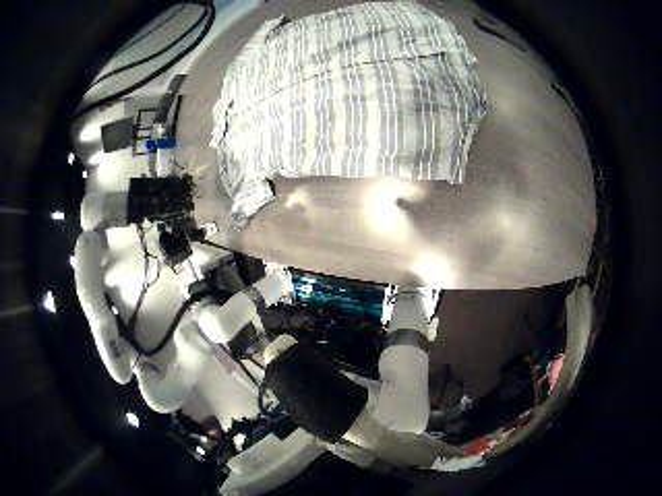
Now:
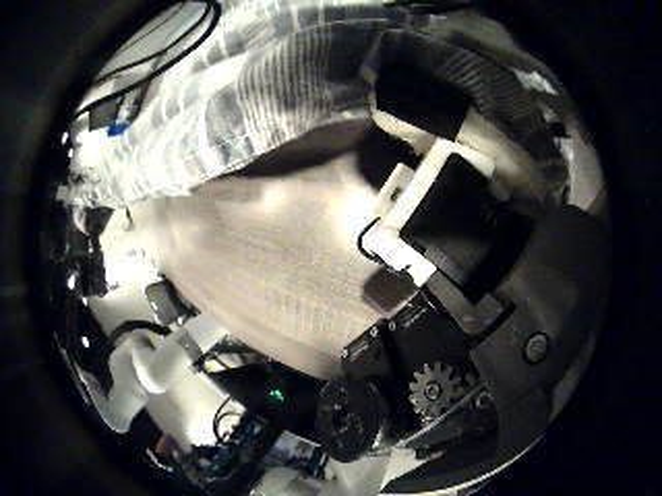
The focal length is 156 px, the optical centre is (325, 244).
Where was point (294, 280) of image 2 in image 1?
[353, 202]
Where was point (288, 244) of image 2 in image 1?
[350, 185]
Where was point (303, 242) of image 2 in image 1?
[357, 183]
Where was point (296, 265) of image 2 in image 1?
[354, 194]
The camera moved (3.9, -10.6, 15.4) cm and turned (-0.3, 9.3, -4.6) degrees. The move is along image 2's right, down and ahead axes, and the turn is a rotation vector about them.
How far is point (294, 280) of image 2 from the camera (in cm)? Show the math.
Same point in image 1: (353, 202)
Lens distortion: small
Without the rotation = (353, 202) rotated by (0.3, -9.3, 4.6) degrees = (331, 203)
Shift in y = 203 − 280 = -77 px
Pixels from centre = 203 − 244 = -41 px
Depth = (focal length × move down − pixels from centre × move ahead) / shift = (156 × (-10.6) − (-41) × 15.4) / (-77) = (-1653.6 − (-631.4)) / (-77) = -1022.2 / (-77) = 13.3 cm
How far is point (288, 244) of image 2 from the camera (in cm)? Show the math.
Same point in image 1: (350, 185)
Lens distortion: small
Without the rotation = (350, 185) rotated by (0.3, -9.3, 4.6) degrees = (329, 186)
Shift in y = 186 − 244 = -58 px
Pixels from centre = 186 − 244 = -58 px
Depth = (focal length × move down − pixels from centre × move ahead) / shift = (156 × (-10.6) − (-58) × 15.4) / (-58) = (-1653.6 − (-893.2)) / (-58) = -760.4 / (-58) = 13.1 cm
